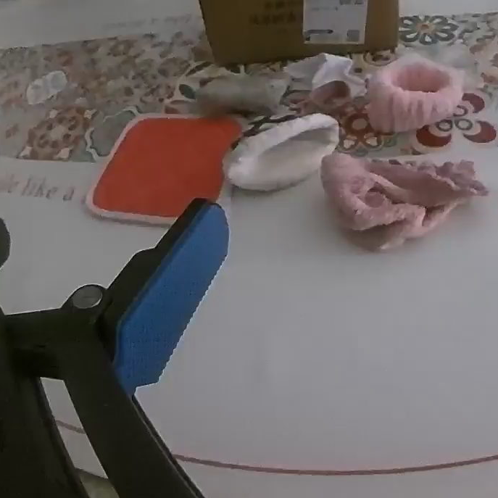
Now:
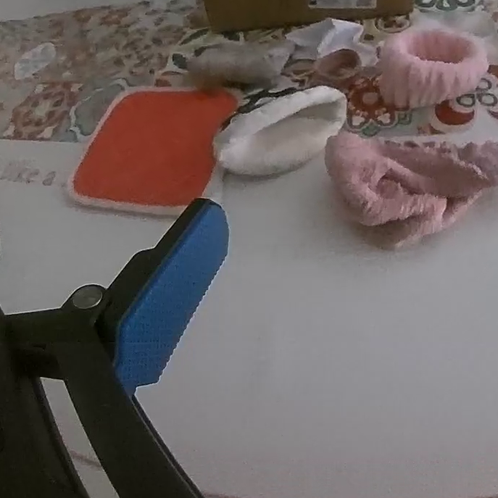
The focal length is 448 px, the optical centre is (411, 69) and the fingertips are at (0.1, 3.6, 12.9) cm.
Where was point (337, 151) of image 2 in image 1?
[331, 169]
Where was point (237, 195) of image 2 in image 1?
[243, 207]
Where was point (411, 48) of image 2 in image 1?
[395, 80]
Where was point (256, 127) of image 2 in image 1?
[261, 149]
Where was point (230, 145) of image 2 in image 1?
[238, 164]
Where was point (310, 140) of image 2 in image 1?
[308, 160]
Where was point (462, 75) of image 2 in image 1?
[439, 103]
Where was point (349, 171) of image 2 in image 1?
[341, 184]
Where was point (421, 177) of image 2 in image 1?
[403, 190]
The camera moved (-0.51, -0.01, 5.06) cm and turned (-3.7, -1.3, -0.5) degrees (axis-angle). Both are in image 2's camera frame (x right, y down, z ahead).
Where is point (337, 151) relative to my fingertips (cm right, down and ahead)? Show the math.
Match in image 1: (331, 169)
Lens distortion: too large to triangulate
Depth ≈ 27.9 cm
Right of the camera = (x - centre x) × depth / focal length = (337 - 411) × 27.9 / 448 = -4.6 cm
Down from the camera = (y - centre y) × depth / focal length = (151 - 69) × 27.9 / 448 = 5.1 cm
Offset = (right, down, depth) - fingertips = (-4.6, 5.1, 27.9) - (0.1, 3.6, 12.9) = (-4.7, 1.5, 15.0) cm
Between the fingers? no
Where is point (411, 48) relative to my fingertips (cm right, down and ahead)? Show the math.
Match in image 1: (395, 80)
Lens distortion: small
Without the rotation = (395, 80) rotated by (3.7, 1.3, 0.5) degrees = (405, 51)
Disparity in x = 405 - 411 = -6 px, too small to triangulate
Depth ≈ 37.1 cm
Right of the camera = (x - centre x) × depth / focal length = (411 - 411) × 37.1 / 448 = 0.0 cm
Down from the camera = (y - centre y) × depth / focal length = (48 - 69) × 37.1 / 448 = -1.7 cm
Offset = (right, down, depth) - fingertips = (0.0, -1.7, 37.1) - (0.1, 3.6, 12.9) = (-0.1, -5.3, 24.2) cm
Between the fingers? no
